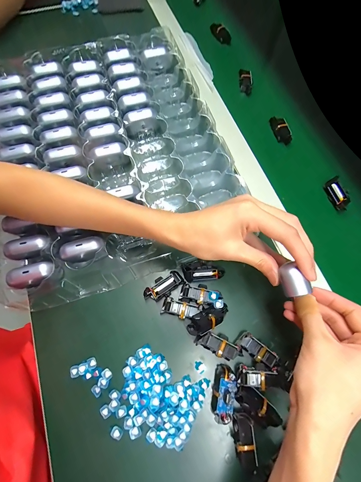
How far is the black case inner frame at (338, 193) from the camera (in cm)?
35.6
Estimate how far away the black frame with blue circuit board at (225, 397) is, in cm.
26.0
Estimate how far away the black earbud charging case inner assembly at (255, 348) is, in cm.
27.9
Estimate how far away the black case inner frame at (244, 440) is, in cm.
24.6
